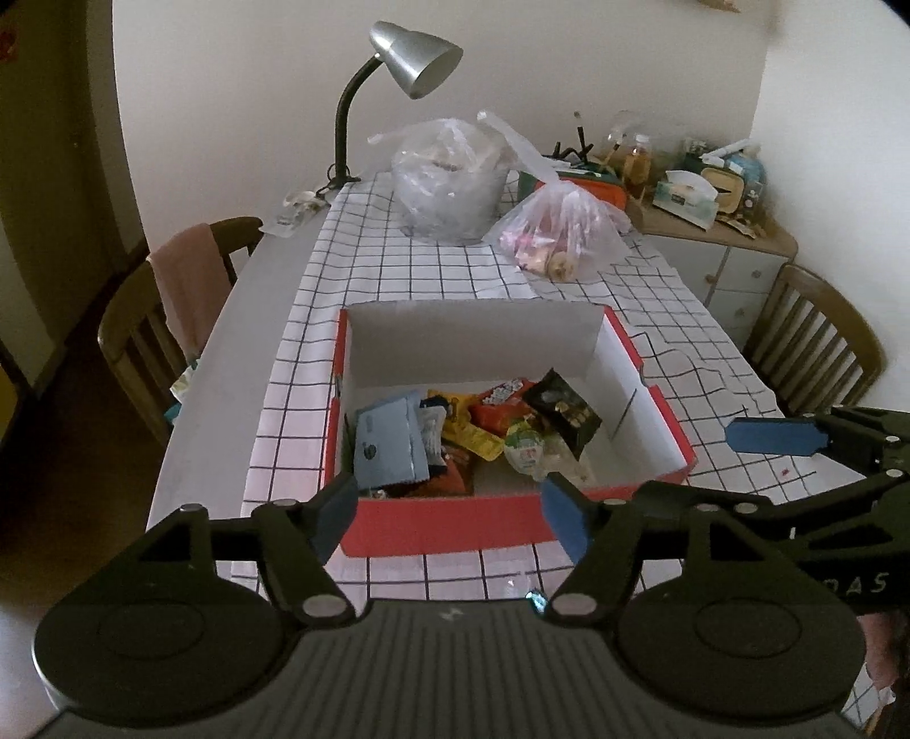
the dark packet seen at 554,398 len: 7.2 centimeters
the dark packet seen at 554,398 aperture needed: 3.7 centimeters
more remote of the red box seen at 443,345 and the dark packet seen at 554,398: the red box
